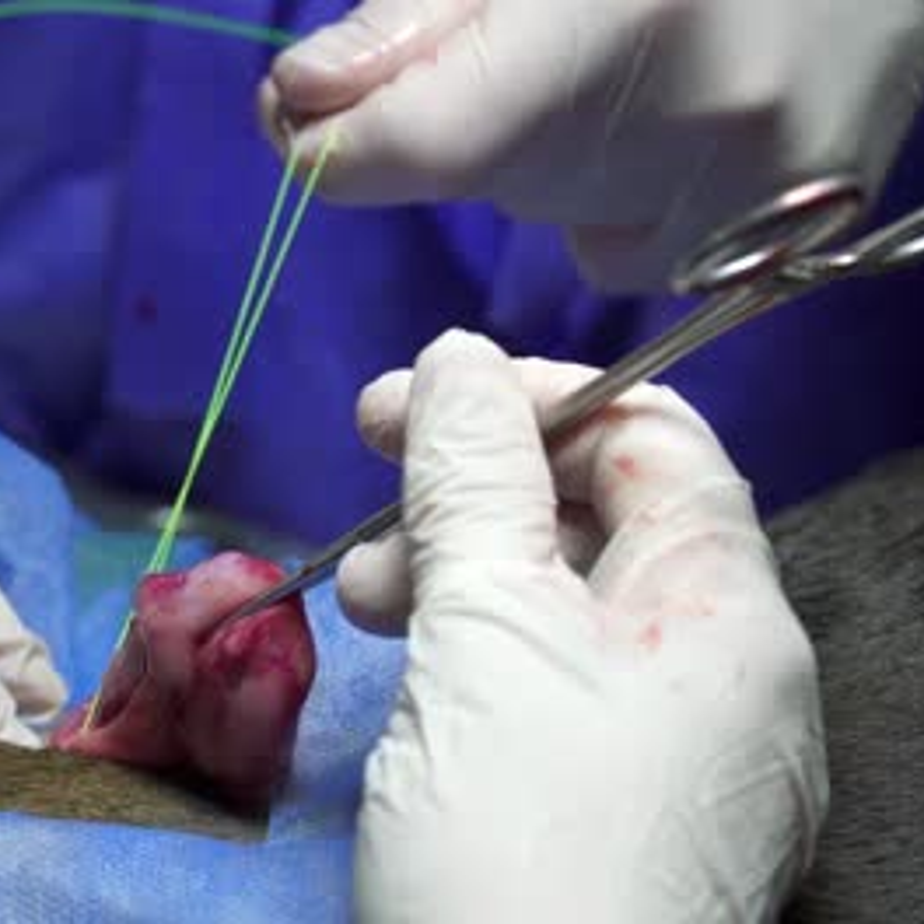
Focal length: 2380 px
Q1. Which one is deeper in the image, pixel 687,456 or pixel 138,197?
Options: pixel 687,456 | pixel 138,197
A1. pixel 138,197

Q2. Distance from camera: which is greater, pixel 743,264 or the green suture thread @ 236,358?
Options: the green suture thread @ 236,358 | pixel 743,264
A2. the green suture thread @ 236,358

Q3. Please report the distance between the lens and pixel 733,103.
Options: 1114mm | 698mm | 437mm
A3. 437mm

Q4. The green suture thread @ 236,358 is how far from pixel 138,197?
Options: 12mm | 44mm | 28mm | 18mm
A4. 44mm

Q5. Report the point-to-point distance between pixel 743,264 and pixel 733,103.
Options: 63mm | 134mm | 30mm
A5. 134mm

